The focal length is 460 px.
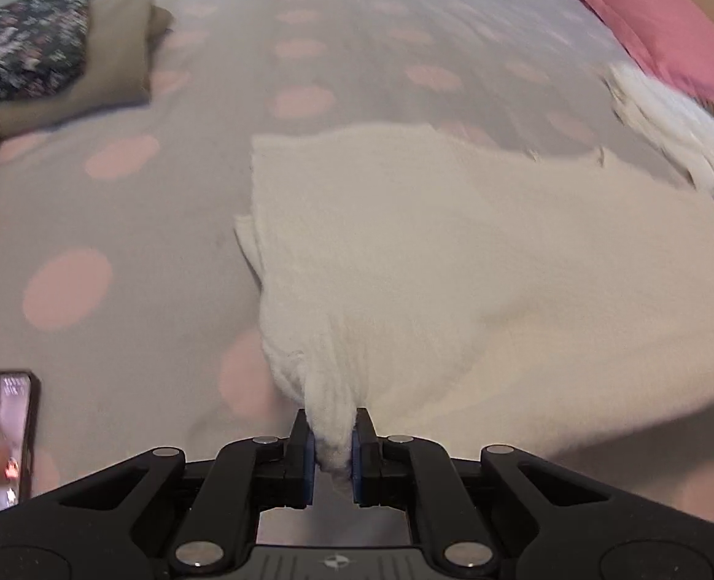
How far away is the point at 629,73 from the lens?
590 mm

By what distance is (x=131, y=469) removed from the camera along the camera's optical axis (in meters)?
0.08

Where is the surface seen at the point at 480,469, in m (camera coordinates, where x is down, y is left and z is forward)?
(0.039, -0.028, 0.094)

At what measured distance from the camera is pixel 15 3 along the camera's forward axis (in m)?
0.43

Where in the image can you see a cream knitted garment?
(456, 246)

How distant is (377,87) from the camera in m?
0.49

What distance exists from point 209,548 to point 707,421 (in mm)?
376

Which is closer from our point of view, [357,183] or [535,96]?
[357,183]

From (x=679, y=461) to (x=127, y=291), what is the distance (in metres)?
0.41

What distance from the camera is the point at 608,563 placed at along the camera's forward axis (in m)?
0.05

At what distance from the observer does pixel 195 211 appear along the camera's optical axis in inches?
13.35

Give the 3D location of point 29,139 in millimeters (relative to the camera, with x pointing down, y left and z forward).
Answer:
(-173, 358, 392)

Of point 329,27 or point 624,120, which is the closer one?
point 624,120

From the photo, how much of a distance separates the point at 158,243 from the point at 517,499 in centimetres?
30.8

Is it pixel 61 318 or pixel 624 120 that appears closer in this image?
pixel 61 318

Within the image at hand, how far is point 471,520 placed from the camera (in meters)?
0.07

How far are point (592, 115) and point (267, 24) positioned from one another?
0.48 metres

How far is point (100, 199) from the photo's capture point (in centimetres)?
34.0
